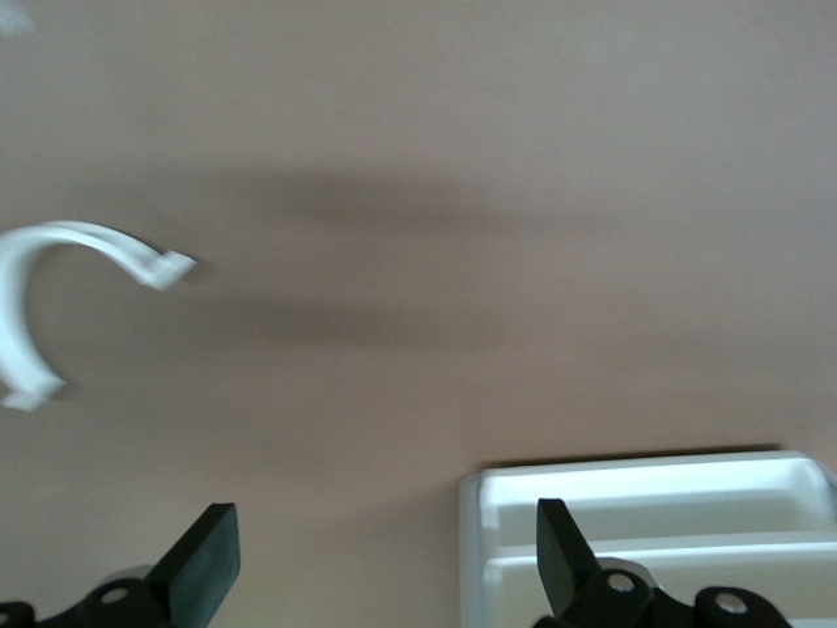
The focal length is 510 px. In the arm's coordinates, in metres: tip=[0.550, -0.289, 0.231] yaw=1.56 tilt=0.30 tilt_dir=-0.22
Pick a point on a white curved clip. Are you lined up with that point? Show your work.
White curved clip: at (33, 382)
Where the gripper would land: (427, 286)
Offset right in the picture ≈ -0.328 m
Offset up in the picture ≈ -0.078 m
Picture right, in the arm's axes = (cos(yaw), sin(yaw)) = (cos(1.56), sin(1.56)) = (0.011, 1.000)
Picture up, in the arm's axes = (-sin(yaw), cos(yaw)) = (-1.000, 0.011)
Move = offset right * picture right + offset up * picture up = -0.328 * (0.011, 1.000) + (-0.078) * (-1.000, 0.011) = (0.074, -0.329) m
Goal = tip + move = (0.550, -0.289) + (0.074, -0.329) = (0.624, -0.618) m
Distance to move = sqrt(0.074^2 + (-0.329)^2) = 0.337 m
Lined up (within 0.02 m)? 0.337 >= 0.02, so no
